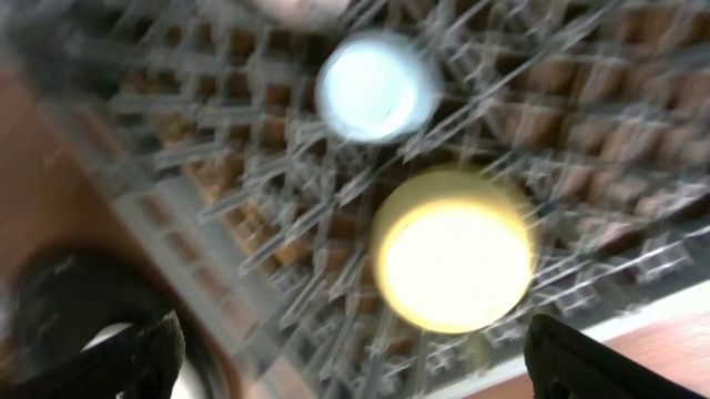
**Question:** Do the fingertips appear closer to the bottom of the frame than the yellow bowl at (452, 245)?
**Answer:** Yes.

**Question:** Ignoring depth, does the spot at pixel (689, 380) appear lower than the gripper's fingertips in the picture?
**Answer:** Yes.

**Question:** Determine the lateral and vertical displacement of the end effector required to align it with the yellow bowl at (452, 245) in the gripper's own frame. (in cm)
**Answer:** The gripper should go 6.4 centimeters to the right and 5.3 centimeters down.

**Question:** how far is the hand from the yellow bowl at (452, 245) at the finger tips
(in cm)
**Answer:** The gap is 15.2 centimeters.

